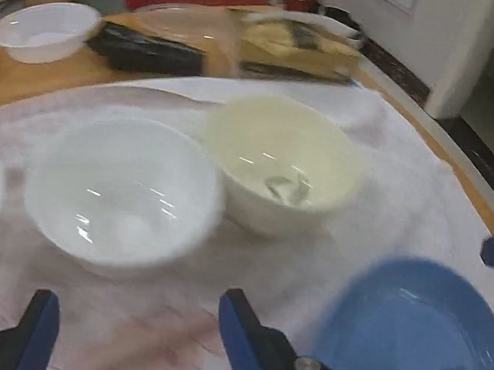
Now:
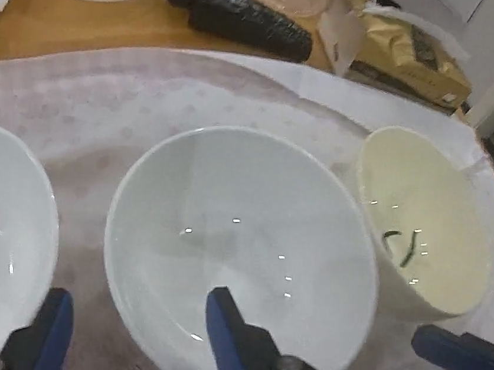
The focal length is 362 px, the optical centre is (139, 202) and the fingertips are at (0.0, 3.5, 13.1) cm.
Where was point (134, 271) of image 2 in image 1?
[63, 224]
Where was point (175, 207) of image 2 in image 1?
[83, 179]
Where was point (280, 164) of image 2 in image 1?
[147, 137]
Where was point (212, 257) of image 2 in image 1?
[119, 210]
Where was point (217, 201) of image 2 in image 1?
[112, 171]
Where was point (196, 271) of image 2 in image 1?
[109, 221]
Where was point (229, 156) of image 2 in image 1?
[113, 139]
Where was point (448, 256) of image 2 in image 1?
[326, 183]
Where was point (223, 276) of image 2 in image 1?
[127, 220]
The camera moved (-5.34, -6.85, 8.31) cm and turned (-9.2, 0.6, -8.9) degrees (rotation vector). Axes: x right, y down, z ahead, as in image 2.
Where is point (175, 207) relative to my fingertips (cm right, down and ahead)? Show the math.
Match in image 1: (83, 179)
Lens distortion: small
Without the rotation = (83, 179) rotated by (9.2, -0.6, 8.9) degrees = (87, 111)
Disparity in y = 111 - 207 = -96 px
Pixels from centre = 111 - 202 = -91 px
Depth = (focal length * move down - pixels from centre * move ahead) / disparity = (362 * (-6.85) - (-91) * 8.31) / (-96) = (-2479.7 - (-756.21)) / (-96) = -1723.49 / (-96) = 18.0 cm
Right of the camera = (x - centre x) * depth / focal length = (175 - 139) * 18.0 / 362 = 1.8 cm
Down from the camera = (y - centre y) * depth / focal length = (207 - 202) * 18.0 / 362 = 0.2 cm
Offset = (right, down, depth) - fingertips = (1.8, 0.2, 18.0) - (0.0, 3.5, 13.1) = (1.8, -3.3, 4.9) cm
Between the fingers? no
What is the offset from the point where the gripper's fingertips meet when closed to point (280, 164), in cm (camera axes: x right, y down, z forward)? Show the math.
Match in image 1: (147, 137)
Lens distortion: small
Without the rotation = (147, 137) rotated by (9.2, -0.6, 8.9) degrees = (159, 77)
Disparity in x = 159 - 280 = -121 px
Pixels from centre = 159 - 139 = 20 px
Depth = (focal length * move right - pixels from centre * move ahead) / disparity = (362 * (-5.34) - 20 * 8.31) / (-121) = (-1933.08 - 166.2) / (-121) = -2099.28 / (-121) = 17.3 cm
Right of the camera ≈ 7.2 cm
Down from the camera ≈ -1.9 cm
Offset = (right, down, depth) - fingertips = (7.2, -1.9, 17.3) - (0.0, 3.5, 13.1) = (7.2, -5.4, 4.2) cm
Between the fingers? no
